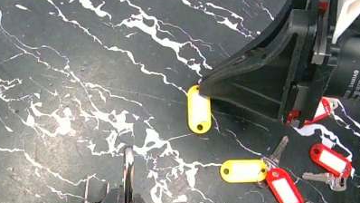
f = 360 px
do i go right to grab the loose keys seen at [284, 189]?
1) Yes 2) No
Answer: 1)
What's the remaining forward stroke to the loose keys seen at [284, 189]?
1) 0.11m 2) 0.07m
Answer: 1)
